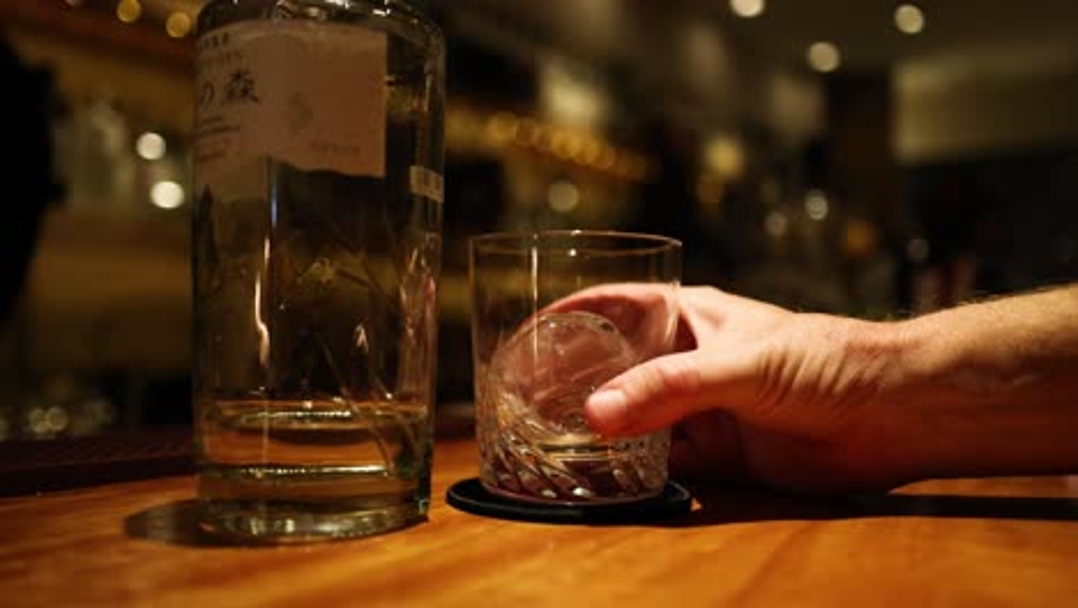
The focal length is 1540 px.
range to the bottle label at (291, 97) = 54.7cm
the dark coaster at (567, 512) depth estimate = 58.5cm
depth reading for the glass rim = 64.0cm
depth of the point at (342, 404) = 56.1cm
